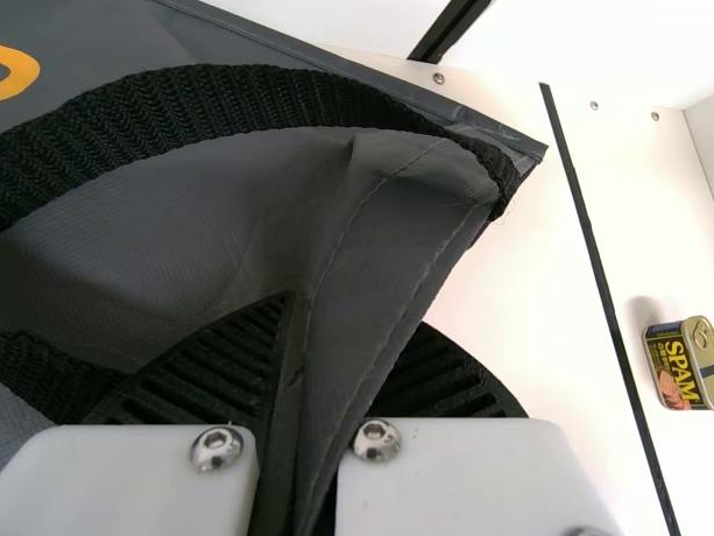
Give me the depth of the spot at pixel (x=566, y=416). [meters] around 0.440m
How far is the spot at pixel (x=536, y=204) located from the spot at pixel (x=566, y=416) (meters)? around 0.222m
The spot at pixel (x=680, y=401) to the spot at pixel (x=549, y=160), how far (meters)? around 0.299m
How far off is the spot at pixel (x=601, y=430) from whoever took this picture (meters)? around 0.454m
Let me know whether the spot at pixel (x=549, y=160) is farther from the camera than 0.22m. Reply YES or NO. YES
